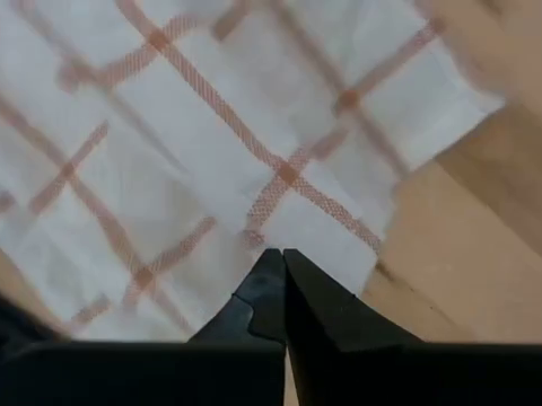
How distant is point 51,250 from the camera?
0.168 meters

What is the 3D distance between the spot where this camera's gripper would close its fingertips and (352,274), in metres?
0.072

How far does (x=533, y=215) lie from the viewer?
187 mm

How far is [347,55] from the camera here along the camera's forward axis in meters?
0.161

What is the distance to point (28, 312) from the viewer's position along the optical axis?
18.1 cm

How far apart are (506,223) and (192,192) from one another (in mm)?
154

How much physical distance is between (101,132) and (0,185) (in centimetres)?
5.4

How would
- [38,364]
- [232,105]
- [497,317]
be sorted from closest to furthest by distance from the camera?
1. [38,364]
2. [232,105]
3. [497,317]

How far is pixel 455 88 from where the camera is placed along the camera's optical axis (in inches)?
6.68

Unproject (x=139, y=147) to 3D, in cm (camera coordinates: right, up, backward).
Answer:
(-5.9, 2.5, -15.9)

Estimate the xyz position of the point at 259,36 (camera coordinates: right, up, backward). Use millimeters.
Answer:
(-5, 72, -157)

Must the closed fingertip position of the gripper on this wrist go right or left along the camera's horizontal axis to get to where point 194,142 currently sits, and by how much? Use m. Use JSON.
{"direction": "left", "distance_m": 0.038}

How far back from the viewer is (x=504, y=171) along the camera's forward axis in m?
0.181

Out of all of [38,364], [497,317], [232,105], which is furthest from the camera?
[497,317]

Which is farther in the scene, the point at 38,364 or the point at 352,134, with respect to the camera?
the point at 352,134

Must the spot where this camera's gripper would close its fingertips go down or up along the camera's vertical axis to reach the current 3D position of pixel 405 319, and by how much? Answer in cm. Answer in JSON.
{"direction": "down", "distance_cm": 4.2}

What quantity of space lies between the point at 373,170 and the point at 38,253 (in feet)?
0.538

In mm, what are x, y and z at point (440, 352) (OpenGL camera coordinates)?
(16, -14, -36)

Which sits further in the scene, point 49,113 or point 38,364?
point 49,113

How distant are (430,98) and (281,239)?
0.093 m

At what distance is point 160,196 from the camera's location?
164mm

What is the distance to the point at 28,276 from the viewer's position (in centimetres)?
17.2

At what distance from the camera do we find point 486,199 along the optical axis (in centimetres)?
18.4

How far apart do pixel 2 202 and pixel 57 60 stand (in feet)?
0.229

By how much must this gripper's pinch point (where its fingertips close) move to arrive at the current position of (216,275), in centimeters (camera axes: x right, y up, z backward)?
(-3.0, -1.5, -6.0)

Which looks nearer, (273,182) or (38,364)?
(38,364)

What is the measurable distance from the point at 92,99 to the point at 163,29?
0.043m
